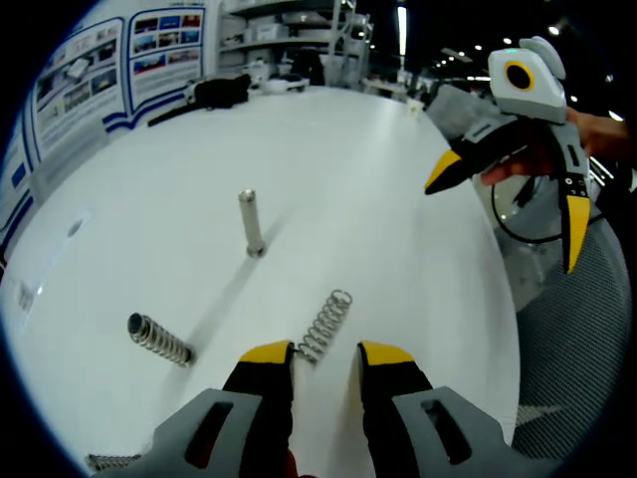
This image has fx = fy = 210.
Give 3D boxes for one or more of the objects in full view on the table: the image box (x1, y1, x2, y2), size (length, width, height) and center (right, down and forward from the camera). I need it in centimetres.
silver metal pin: [239, 189, 267, 258]; [1.4, 1.0, 5.7]; [-4.9, -0.8, 14.9] cm

